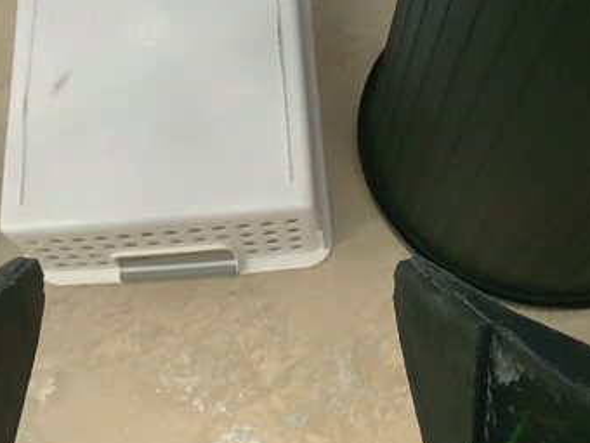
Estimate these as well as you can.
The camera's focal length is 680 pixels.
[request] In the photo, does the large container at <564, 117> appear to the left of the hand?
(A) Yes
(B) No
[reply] (B)
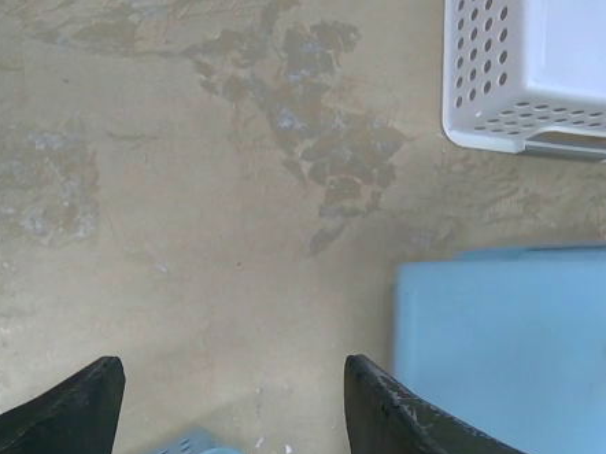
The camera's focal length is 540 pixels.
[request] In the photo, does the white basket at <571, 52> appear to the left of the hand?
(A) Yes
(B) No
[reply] (B)
